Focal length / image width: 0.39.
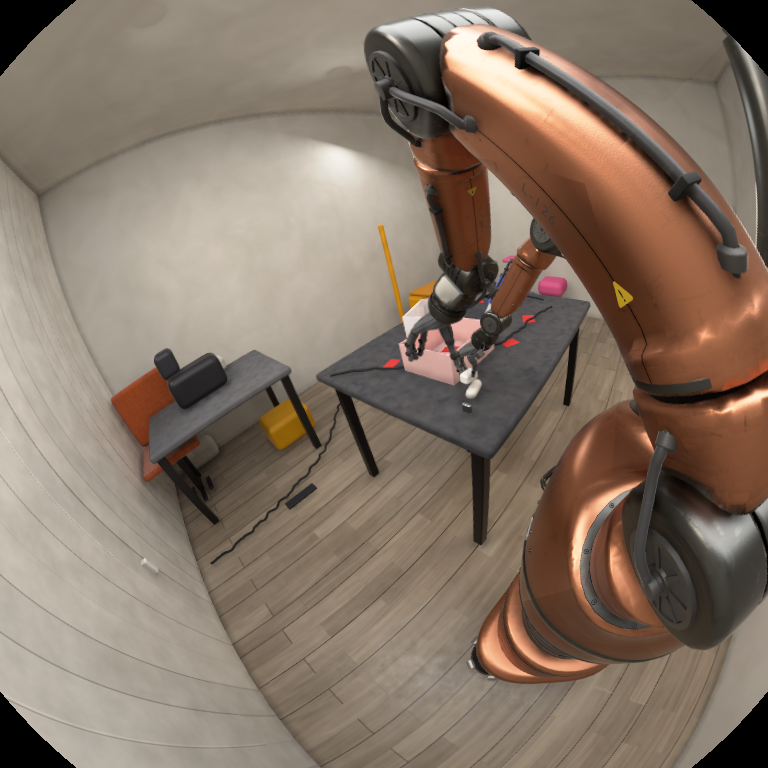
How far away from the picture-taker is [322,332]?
8.982 feet

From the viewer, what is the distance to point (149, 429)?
1.485m

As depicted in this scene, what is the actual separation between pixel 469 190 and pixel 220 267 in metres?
2.280

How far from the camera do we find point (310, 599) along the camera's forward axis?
1092 millimetres

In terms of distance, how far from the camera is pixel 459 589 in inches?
39.80

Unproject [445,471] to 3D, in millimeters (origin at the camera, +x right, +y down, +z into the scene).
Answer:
(345, 491, 1591)

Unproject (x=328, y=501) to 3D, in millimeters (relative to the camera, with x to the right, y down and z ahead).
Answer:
(-319, 676, 1594)

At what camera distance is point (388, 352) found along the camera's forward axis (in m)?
1.356

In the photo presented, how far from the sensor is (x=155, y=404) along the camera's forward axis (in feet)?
5.397

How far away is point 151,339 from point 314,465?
1.536 metres

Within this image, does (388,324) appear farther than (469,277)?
Yes

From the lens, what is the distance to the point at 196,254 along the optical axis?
1.769m

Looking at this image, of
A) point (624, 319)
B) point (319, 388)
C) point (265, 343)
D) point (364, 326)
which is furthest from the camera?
point (364, 326)

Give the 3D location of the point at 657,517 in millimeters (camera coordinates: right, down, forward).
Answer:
(122, 59, 82)

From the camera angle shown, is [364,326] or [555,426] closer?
[555,426]

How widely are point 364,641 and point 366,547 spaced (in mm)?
480

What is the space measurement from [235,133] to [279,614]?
3.243 m

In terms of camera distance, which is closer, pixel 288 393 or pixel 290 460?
pixel 288 393

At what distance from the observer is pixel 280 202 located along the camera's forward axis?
2.080 meters

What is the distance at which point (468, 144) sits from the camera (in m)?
0.125

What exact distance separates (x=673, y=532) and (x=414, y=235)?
3.621 m

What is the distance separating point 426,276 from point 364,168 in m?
1.528

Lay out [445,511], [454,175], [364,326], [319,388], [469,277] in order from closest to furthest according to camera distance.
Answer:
[454,175]
[469,277]
[445,511]
[319,388]
[364,326]
